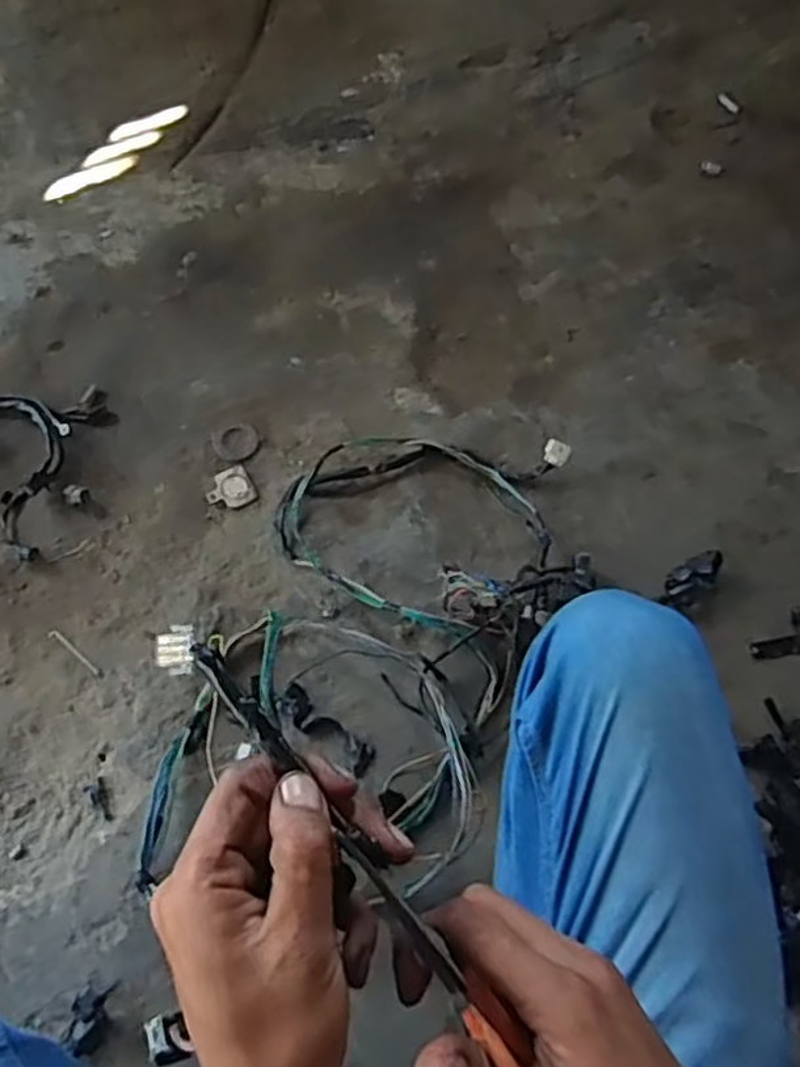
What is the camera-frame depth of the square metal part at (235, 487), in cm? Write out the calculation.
Edge pixels: (207, 501), (251, 479)
Real span parallel to the image plane ≈ 5.7 cm
Span in pixels = √((251 − 207)² + (501 − 479)²) = 49 px
Focal length ≈ 810 px
Depth = focal length × real span ÷ span in pixels = 810 × 5.7 ÷ 49 = 94.2 cm
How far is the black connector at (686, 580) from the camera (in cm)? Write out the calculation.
Edge pixels: (659, 601), (723, 554)
Real span parallel to the image plane ≈ 8.4 cm
Span in pixels = √((723 − 659)² + (601 − 554)²) = 79 px
Depth = focal length × real span ÷ span in pixels = 810 × 8.4 ÷ 79 = 86.1 cm
